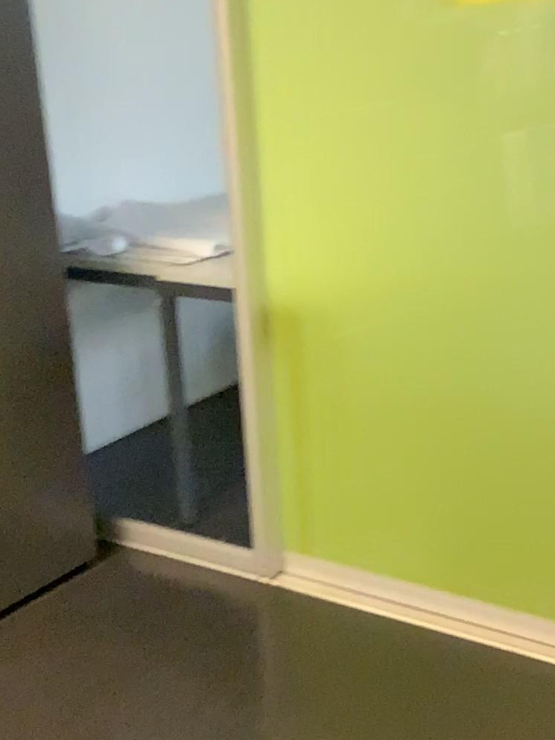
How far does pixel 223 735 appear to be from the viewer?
7.86ft

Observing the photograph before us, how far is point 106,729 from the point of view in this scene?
8.03 ft

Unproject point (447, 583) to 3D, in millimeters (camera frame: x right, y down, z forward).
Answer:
(389, 488, 2714)

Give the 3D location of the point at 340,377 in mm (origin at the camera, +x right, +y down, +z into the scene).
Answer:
(146, 16, 2717)

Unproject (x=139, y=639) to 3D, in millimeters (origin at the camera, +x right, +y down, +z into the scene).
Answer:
(-313, 619, 2788)

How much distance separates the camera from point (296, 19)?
2517 mm

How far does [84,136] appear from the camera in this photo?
388 cm

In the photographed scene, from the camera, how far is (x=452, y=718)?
2382 mm

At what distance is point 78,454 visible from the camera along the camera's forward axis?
391 cm

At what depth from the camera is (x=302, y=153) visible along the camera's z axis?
2605mm

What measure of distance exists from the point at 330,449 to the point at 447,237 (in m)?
0.62

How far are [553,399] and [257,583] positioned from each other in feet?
3.17

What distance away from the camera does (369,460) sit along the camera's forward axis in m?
2.74

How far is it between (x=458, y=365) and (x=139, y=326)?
1.72 meters

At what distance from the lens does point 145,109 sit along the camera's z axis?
389cm
